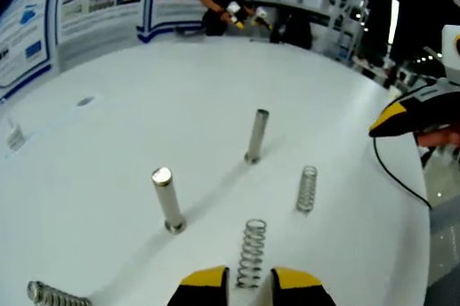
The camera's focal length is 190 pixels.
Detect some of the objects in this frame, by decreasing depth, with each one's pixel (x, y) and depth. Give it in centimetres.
metal pin: [252, 156], 19.0 cm
metal spring: [305, 201], 16.5 cm
metal spring: [249, 269], 12.3 cm
metal pin: [162, 180], 9.3 cm

